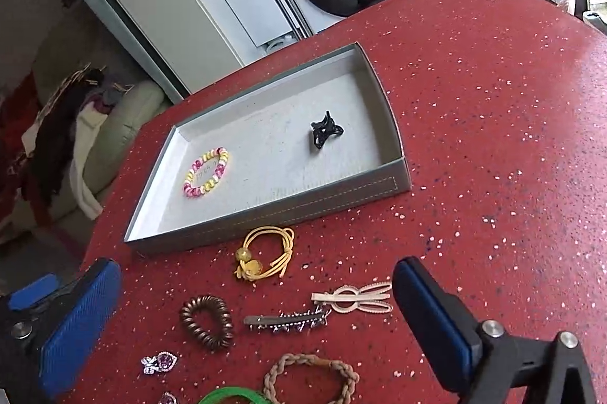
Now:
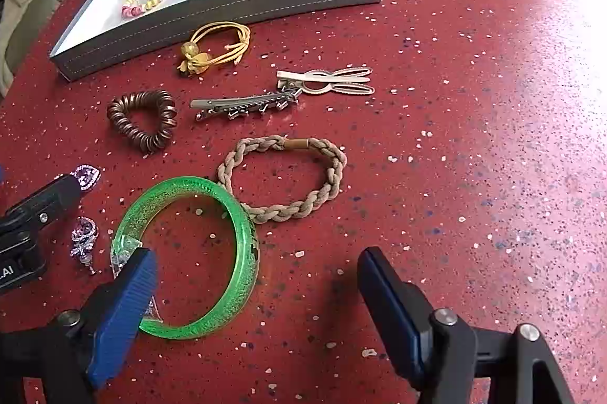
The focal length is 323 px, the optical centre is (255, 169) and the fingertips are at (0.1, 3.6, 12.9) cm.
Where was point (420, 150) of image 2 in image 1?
[422, 365]
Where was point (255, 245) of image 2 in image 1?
out of view
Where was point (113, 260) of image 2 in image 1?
out of view
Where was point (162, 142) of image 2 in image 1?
[223, 347]
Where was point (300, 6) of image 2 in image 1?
[336, 208]
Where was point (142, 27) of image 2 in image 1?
[201, 230]
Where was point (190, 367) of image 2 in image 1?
out of view
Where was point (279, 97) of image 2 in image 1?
[313, 318]
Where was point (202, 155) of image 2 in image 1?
[255, 360]
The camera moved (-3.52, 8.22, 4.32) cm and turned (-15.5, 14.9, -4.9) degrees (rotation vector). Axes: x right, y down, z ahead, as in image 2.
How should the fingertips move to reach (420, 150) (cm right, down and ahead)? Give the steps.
Match in image 1: (422, 365)
Lens distortion: too large to triangulate
Depth ≈ 14.1 cm
Right of the camera ≈ 7.9 cm
Down from the camera ≈ -0.9 cm
Offset = (right, down, depth) − fingertips = (7.9, -0.9, 14.1) − (0.1, 3.6, 12.9) = (7.8, -4.5, 1.2) cm
Is that point where the fingertips would close? no
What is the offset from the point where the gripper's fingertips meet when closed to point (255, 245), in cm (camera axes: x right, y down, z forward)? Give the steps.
Match in image 1: out of view, so can't triangulate
Depth ≈ 12.6 cm
Right of the camera = (x − centre x) × depth ÷ focal length = (255 − 255) × 12.6 ÷ 323 = 0.0 cm
Down from the camera = (y − centre y) × depth ÷ focal length = (245 − 169) × 12.6 ÷ 323 = 3.0 cm
Offset = (right, down, depth) − fingertips = (0.0, 3.0, 12.6) − (0.1, 3.6, 12.9) = (-0.1, -0.6, -0.3) cm
Is that point where the fingertips would close? yes
